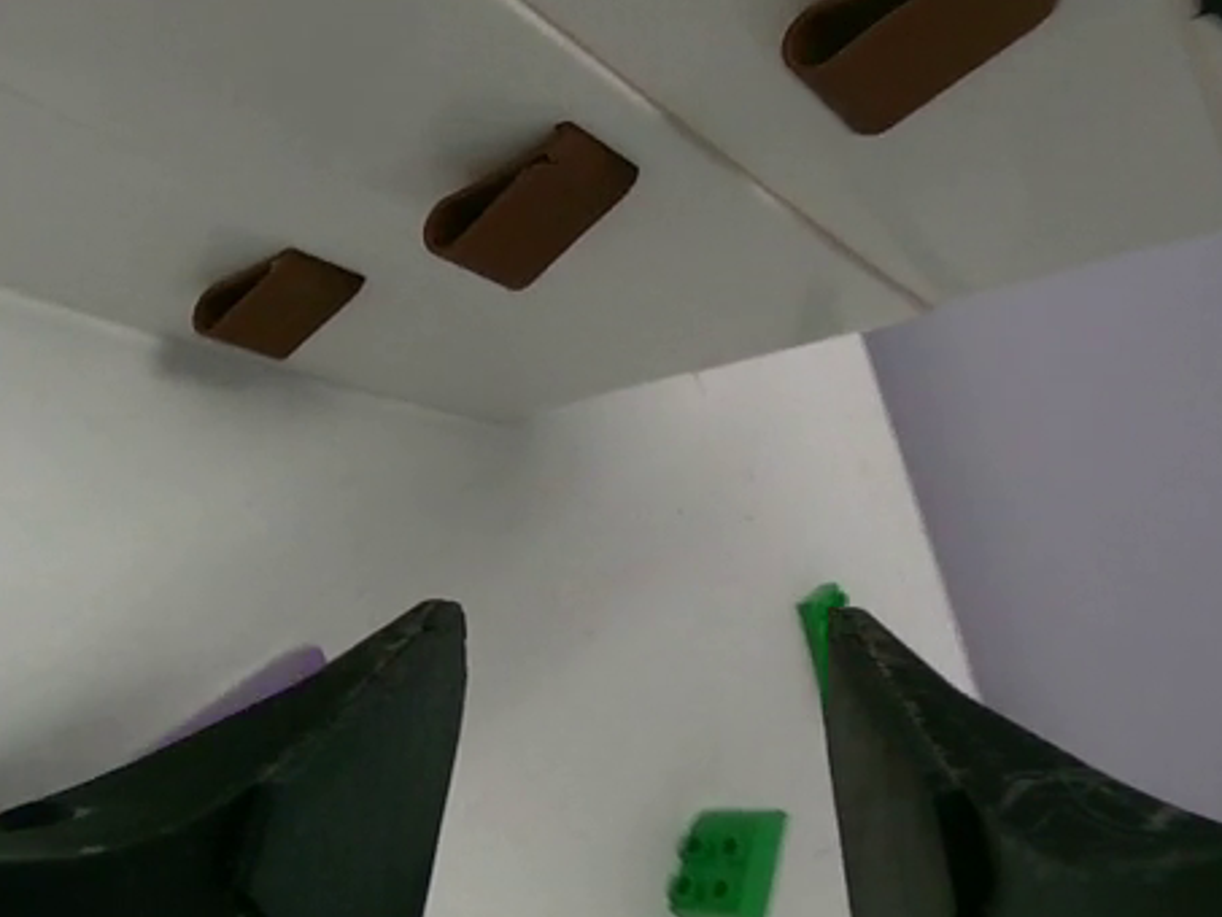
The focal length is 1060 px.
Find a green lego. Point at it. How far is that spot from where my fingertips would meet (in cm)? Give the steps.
Where the fingertips would meet: at (640, 628), depth ~ 14.9 cm
Green lego: at (732, 848), depth ~ 39.4 cm
Ahead = object depth - fingertip depth = 39.4 - 14.9 = 24.5 cm
Right of the fingertips ~ 2.5 cm
Down from the fingertips ~ 10.9 cm
Total distance = sqrt(ahead**2 + right**2 + down**2) = sqrt(24.5**2 + 2.5**2 + 10.9**2) = 26.9 cm
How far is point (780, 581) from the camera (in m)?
0.50
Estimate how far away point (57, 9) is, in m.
0.15
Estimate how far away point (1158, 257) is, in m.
0.59
